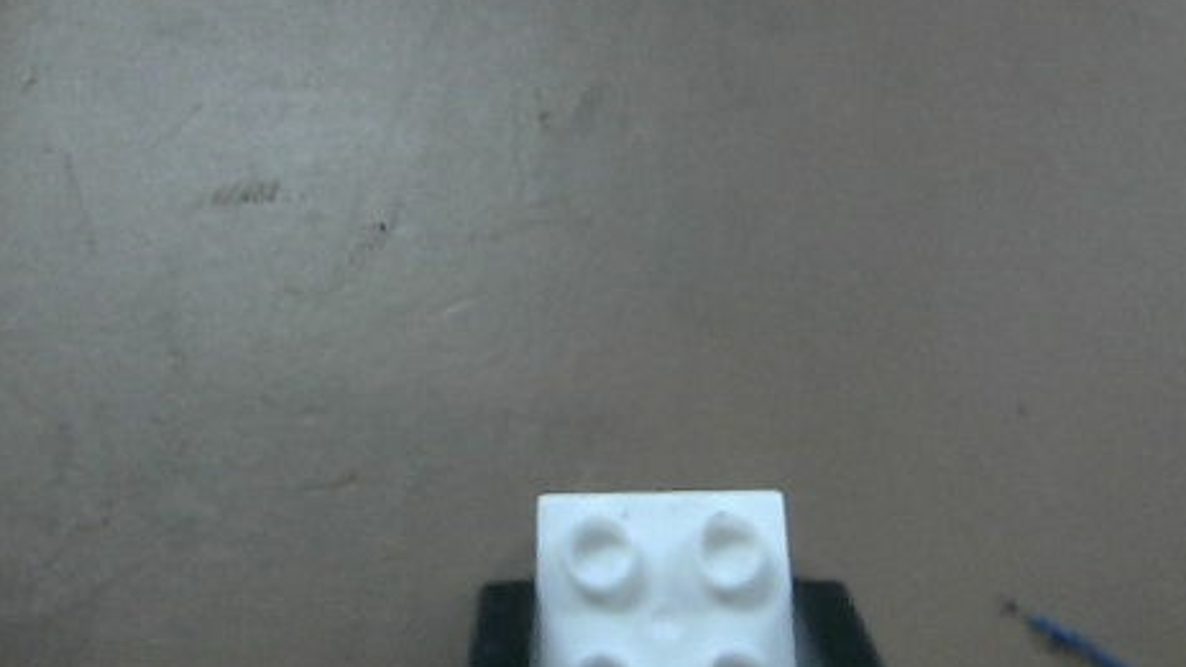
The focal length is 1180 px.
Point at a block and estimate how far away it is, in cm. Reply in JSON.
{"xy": [663, 589], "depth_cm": 14.4}
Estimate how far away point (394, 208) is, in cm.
19.3
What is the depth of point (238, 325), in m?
0.18
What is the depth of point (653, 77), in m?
0.20
